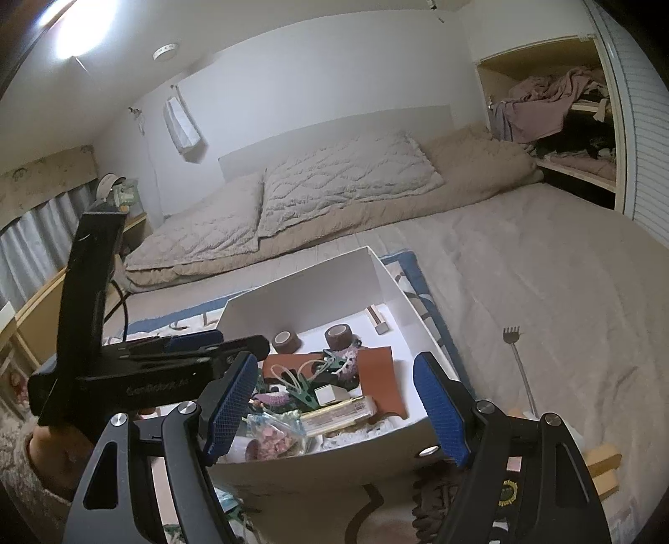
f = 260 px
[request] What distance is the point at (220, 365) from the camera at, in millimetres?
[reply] 131 millimetres
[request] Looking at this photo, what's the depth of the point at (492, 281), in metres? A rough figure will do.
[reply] 0.44 metres
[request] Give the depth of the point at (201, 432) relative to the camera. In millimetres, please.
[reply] 66 millimetres
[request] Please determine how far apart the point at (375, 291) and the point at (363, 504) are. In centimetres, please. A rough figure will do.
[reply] 34 centimetres
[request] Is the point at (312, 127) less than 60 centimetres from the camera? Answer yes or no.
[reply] no
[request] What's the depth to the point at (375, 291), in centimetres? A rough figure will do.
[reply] 45 centimetres
